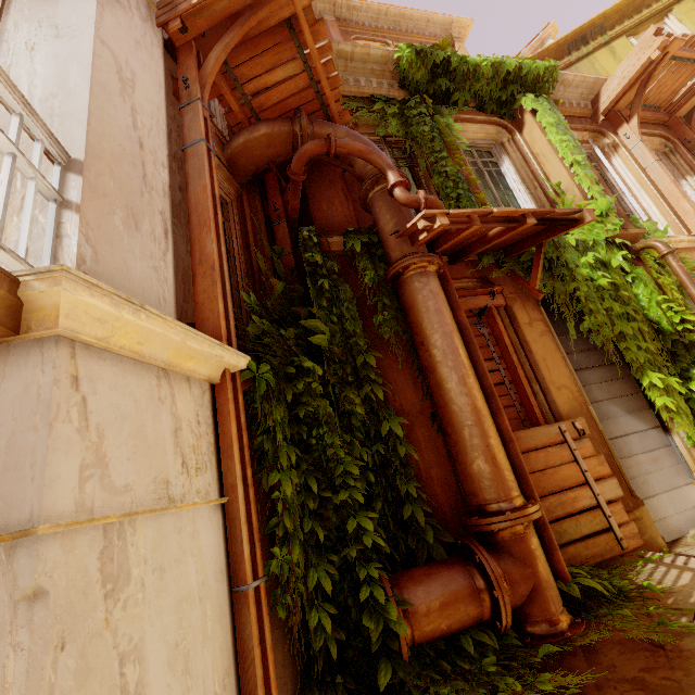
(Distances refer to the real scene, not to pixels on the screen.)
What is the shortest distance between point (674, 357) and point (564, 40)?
1150 cm

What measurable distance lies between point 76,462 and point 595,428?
569 centimetres

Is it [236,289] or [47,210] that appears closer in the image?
[47,210]

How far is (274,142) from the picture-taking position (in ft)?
15.4

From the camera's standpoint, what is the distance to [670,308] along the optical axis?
5734 millimetres

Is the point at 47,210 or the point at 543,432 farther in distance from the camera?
the point at 543,432

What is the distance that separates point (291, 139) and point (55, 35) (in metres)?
2.69

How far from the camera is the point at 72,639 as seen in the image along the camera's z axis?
1.14 meters

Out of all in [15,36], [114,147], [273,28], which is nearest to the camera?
[114,147]

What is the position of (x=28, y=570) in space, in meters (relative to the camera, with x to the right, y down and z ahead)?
(-1.01, 0.71, 1.10)

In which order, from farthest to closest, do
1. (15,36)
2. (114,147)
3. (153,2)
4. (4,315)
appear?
(153,2)
(15,36)
(114,147)
(4,315)

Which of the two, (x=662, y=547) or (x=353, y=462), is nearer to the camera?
(x=353, y=462)

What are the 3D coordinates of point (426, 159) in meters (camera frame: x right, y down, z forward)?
(1.54, -3.67, 6.78)

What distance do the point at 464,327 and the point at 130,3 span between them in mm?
4529

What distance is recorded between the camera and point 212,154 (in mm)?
3270

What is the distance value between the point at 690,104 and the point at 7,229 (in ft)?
45.8

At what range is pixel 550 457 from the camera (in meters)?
4.39

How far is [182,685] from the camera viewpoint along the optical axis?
1.44 m

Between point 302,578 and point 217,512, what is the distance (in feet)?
3.68

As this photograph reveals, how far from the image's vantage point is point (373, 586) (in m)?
2.63

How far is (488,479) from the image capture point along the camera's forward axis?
3234 mm

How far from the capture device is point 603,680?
2.17 metres

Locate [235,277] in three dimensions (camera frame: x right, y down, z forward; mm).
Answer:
(-1481, -923, 4578)
